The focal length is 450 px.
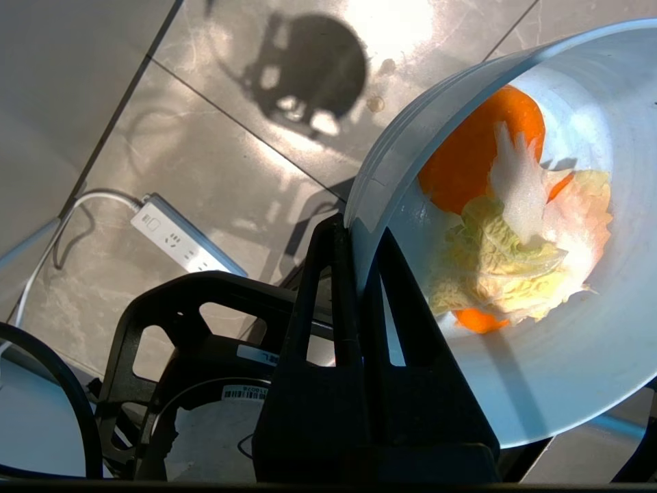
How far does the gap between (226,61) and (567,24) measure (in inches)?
18.37

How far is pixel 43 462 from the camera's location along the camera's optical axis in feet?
2.354

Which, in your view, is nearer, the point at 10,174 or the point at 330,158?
the point at 10,174

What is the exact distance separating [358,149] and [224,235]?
0.261 meters

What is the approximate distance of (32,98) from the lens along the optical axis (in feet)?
1.143

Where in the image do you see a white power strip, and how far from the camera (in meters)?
(183,236), 0.705 meters

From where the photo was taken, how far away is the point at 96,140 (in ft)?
1.858

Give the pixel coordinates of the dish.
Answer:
(647, 288)

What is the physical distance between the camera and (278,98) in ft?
2.111

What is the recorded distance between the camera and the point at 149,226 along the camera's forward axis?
69.5cm

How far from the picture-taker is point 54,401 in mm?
818

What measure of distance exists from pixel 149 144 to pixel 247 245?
0.219m

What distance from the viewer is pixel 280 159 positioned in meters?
0.683

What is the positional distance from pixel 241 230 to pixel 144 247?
0.174 metres

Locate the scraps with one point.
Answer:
[510, 226]

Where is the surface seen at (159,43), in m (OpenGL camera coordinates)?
(-0.236, 0.281, -0.609)

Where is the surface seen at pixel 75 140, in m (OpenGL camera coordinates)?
(-0.289, 0.121, -0.497)

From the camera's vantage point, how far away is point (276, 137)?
26.31 inches

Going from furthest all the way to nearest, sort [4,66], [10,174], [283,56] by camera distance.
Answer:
1. [283,56]
2. [10,174]
3. [4,66]
